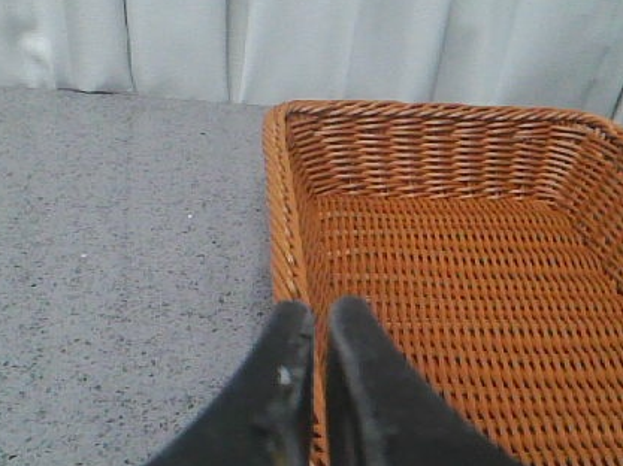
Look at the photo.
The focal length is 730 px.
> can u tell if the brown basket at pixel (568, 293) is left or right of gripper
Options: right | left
right
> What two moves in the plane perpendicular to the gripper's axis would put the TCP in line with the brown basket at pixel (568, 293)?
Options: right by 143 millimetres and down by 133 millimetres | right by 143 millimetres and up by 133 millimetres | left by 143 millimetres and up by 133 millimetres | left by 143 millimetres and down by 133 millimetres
right by 143 millimetres and down by 133 millimetres
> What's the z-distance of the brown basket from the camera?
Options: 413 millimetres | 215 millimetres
413 millimetres
